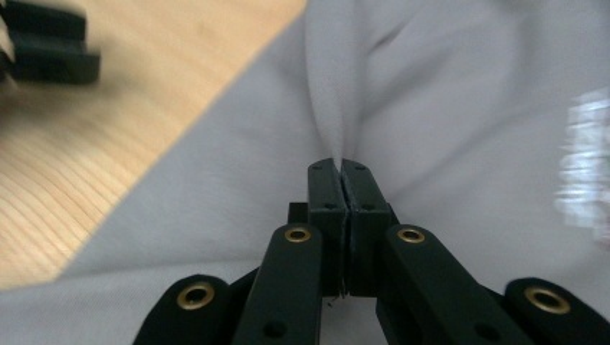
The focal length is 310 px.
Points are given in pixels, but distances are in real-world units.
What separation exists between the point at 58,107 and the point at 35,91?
0.025m

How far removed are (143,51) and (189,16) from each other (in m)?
0.047

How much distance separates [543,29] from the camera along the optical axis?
18.5cm

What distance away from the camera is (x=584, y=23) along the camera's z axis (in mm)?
187

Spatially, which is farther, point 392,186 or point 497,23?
point 497,23

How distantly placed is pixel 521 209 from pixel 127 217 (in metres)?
0.177

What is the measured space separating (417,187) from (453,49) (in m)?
0.101

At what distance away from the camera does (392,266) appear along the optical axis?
0.066m

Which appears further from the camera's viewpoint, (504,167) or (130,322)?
(504,167)

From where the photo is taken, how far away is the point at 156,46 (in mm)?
224

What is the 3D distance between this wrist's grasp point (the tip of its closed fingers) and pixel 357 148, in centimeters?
5.0

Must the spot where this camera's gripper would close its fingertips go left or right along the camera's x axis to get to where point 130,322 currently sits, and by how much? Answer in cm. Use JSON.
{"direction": "left", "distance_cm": 6.6}

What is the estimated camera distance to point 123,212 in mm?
159

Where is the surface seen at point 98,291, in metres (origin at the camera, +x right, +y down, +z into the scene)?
(-0.075, 0.043, 0.113)

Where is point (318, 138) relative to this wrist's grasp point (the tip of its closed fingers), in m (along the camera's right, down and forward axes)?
(-0.002, -0.023, 0.046)

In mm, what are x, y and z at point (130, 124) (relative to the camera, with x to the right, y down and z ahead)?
(-106, -29, 188)

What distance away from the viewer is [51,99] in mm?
201

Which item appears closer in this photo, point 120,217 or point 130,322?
point 130,322

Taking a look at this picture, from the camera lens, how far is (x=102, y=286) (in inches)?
4.50

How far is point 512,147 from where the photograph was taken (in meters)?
0.141

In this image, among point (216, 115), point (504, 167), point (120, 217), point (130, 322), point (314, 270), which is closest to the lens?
point (314, 270)

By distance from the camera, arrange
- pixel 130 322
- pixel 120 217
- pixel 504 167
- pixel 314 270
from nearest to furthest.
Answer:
pixel 314 270
pixel 130 322
pixel 504 167
pixel 120 217

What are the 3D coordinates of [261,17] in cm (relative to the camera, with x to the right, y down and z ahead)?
(-3.3, -11.7, 23.7)

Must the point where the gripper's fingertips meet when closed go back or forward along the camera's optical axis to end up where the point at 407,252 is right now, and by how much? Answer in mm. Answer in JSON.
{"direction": "back", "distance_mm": 47}

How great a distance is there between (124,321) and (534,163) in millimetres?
170

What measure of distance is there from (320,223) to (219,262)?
0.200 feet

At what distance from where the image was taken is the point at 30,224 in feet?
0.518
